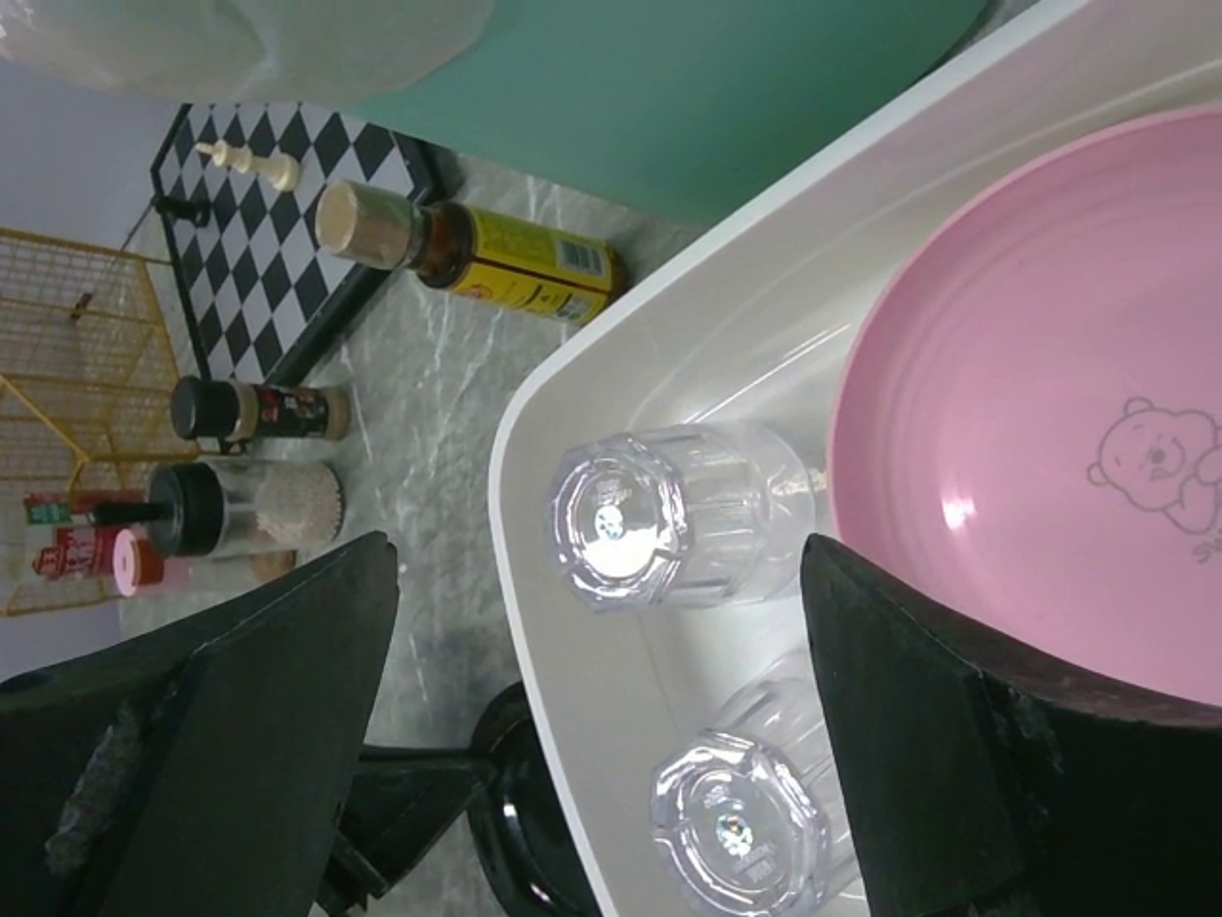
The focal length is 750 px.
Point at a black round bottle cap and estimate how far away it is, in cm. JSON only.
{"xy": [205, 405], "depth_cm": 45.8}
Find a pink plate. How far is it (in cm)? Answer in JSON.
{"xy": [1028, 438], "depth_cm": 25.6}
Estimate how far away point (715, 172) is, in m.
0.289
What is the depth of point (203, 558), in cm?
48.8
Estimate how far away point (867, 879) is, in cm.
10.7
